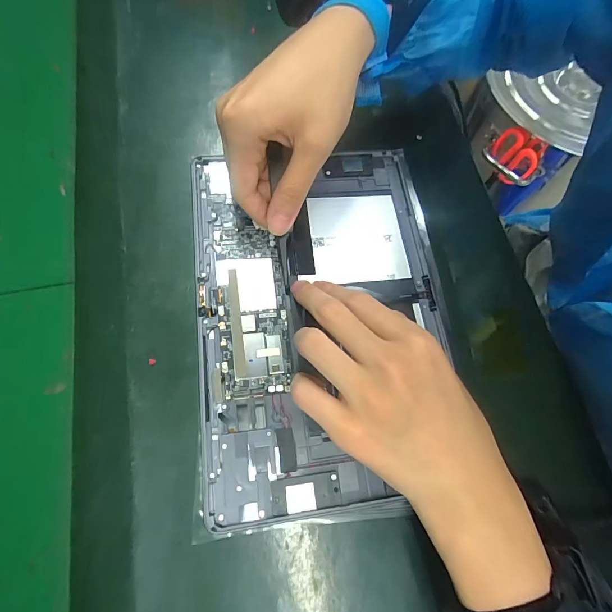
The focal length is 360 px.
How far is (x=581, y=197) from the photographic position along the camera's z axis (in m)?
0.314

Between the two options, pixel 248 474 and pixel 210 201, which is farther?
pixel 210 201

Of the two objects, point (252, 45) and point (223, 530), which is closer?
point (223, 530)

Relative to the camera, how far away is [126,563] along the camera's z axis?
233mm

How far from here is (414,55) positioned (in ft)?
0.912

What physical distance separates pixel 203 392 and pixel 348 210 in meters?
0.171

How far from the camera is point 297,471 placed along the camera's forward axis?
21.3 centimetres

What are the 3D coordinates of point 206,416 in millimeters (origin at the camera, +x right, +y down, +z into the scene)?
(-59, 66, 215)

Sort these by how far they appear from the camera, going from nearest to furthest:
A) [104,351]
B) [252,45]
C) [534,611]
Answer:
1. [534,611]
2. [104,351]
3. [252,45]

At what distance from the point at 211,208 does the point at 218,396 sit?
13.6cm

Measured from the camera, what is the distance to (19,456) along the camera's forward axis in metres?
0.279

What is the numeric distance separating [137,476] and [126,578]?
59 mm

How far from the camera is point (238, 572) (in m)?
0.236

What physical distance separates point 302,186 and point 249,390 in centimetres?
13.2

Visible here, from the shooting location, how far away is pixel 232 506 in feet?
0.657

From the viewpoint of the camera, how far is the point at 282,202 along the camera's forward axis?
9.08 inches

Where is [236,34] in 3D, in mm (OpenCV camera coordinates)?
(-83, -324, 430)

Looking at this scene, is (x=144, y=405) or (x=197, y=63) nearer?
(x=144, y=405)

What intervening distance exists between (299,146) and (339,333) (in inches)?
4.52

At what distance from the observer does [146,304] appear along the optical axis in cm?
29.5

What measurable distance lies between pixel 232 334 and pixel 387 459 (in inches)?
4.73

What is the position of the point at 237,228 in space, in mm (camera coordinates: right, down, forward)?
(-50, -57, 265)

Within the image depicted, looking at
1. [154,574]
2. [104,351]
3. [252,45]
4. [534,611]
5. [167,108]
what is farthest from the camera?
[252,45]
